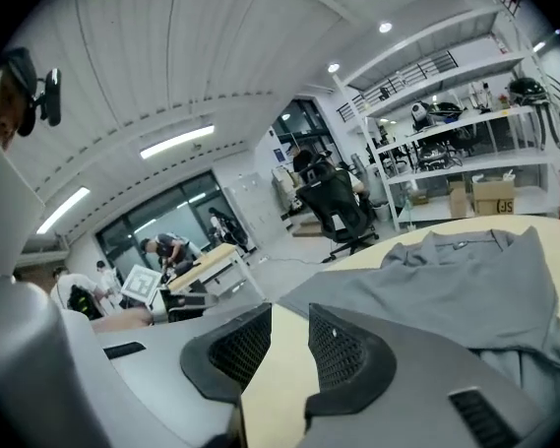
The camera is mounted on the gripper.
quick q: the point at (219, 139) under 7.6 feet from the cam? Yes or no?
no

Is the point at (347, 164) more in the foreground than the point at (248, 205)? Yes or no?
no

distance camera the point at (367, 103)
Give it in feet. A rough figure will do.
4

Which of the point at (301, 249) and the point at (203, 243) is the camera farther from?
point at (203, 243)

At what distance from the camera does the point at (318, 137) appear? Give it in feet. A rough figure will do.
20

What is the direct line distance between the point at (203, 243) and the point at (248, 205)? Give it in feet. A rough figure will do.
5

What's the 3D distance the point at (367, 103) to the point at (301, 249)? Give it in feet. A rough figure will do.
7

